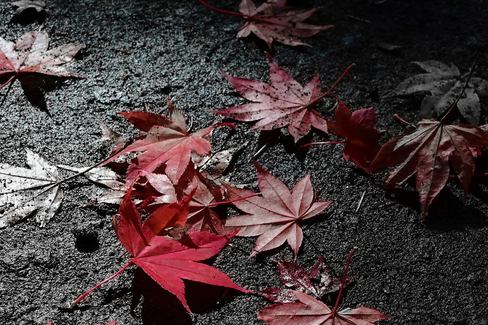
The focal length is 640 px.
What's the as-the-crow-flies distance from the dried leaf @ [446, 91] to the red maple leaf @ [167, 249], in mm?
approximately 191 mm

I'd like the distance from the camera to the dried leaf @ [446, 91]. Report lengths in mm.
approximately 369 mm

